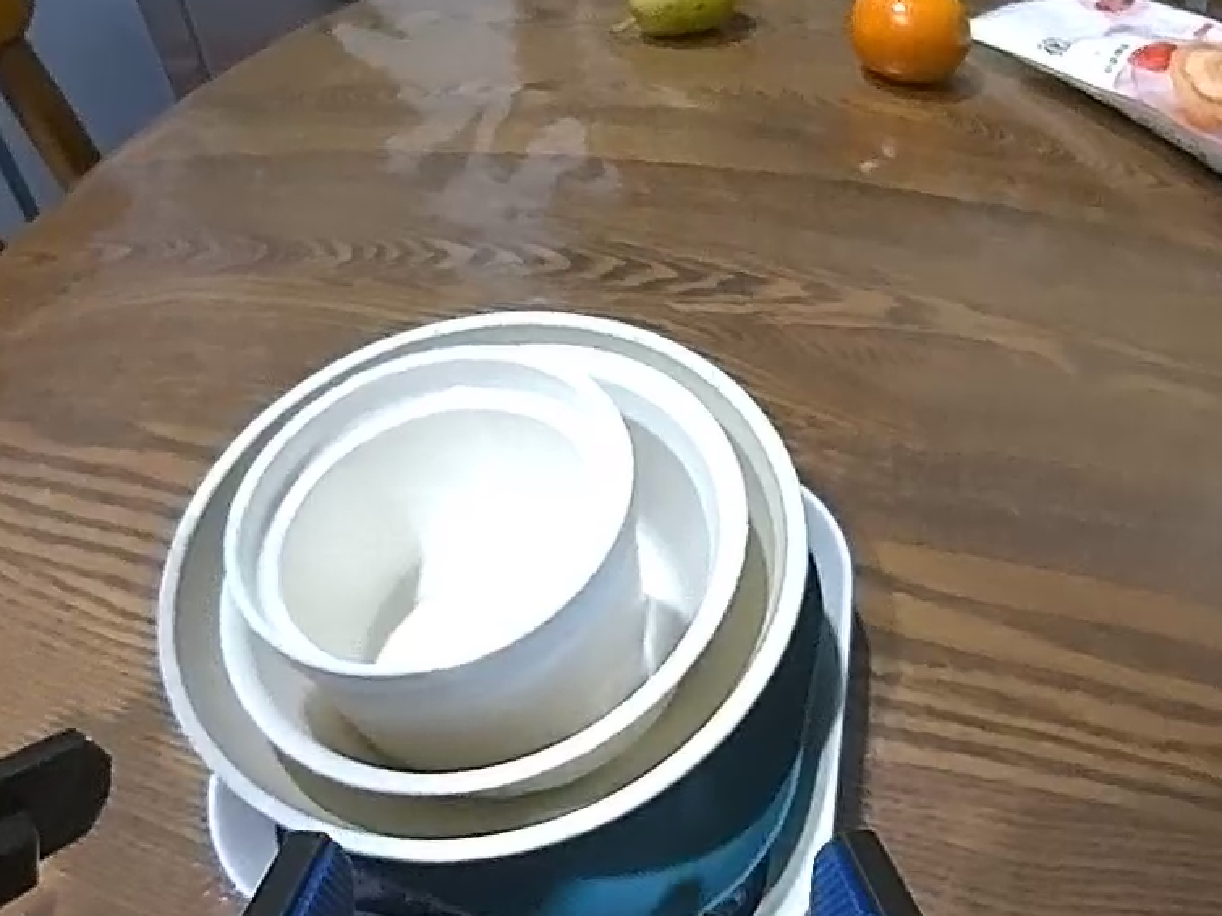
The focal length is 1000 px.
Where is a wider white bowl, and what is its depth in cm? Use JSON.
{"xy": [491, 826], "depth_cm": 17.6}
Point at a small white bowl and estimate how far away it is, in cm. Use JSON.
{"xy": [445, 570], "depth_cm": 23.8}
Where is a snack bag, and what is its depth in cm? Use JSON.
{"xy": [1209, 88], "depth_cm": 34.8}
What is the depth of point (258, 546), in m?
0.205
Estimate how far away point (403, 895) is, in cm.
21.3
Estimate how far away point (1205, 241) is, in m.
0.349
